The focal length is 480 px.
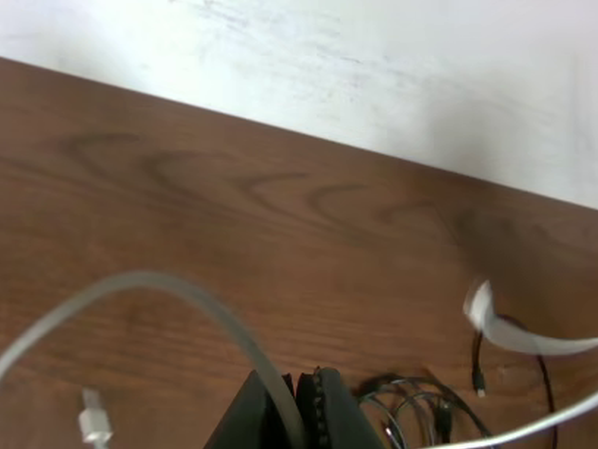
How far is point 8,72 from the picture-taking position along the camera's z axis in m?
0.528

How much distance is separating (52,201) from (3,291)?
0.332 feet

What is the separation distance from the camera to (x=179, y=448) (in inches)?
16.81

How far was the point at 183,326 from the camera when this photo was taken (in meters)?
0.479

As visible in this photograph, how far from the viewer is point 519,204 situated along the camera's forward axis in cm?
78.3

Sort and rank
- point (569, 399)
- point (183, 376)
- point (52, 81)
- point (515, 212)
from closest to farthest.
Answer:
point (183, 376) < point (52, 81) < point (569, 399) < point (515, 212)

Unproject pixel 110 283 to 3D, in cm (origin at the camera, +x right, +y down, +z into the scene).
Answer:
(-18.6, 5.8, 46.7)

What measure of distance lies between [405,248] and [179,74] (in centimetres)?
36.2

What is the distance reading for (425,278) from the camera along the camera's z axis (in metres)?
0.632

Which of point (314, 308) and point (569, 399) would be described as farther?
point (569, 399)

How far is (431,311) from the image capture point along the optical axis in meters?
0.611

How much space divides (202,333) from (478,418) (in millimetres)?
344

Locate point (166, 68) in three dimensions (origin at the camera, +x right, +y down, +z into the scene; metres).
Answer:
(-0.155, -0.182, 0.555)

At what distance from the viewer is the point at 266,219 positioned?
1.887ft

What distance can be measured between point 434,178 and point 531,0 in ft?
0.958

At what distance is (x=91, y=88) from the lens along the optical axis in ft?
1.842

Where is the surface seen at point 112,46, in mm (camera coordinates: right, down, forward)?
(-208, -198, 526)

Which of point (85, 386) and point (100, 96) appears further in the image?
point (100, 96)

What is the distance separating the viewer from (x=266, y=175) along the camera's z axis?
604mm

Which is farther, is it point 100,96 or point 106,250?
point 100,96

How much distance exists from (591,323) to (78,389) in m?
0.709

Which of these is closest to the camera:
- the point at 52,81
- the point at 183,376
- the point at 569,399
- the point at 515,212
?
the point at 183,376

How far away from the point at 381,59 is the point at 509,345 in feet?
1.338
